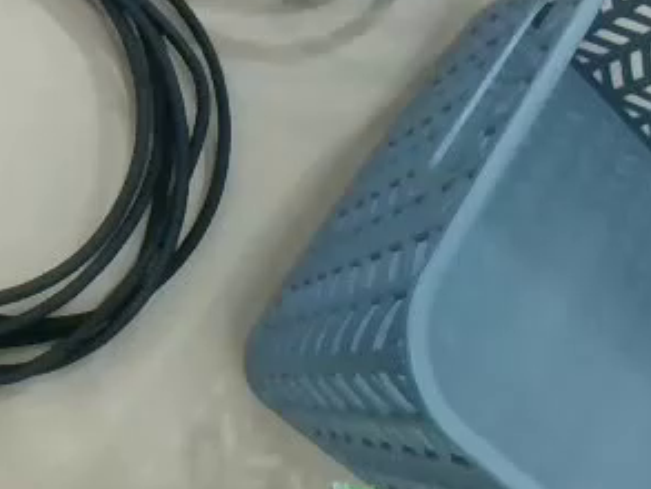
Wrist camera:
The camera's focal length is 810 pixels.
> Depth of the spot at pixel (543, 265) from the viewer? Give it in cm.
30.5
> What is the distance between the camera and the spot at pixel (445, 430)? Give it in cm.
15.5
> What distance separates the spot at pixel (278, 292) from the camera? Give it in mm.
253
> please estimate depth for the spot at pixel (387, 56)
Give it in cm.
27.5
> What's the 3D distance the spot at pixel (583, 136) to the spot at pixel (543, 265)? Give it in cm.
6.0
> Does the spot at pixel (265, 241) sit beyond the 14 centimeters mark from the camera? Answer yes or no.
yes
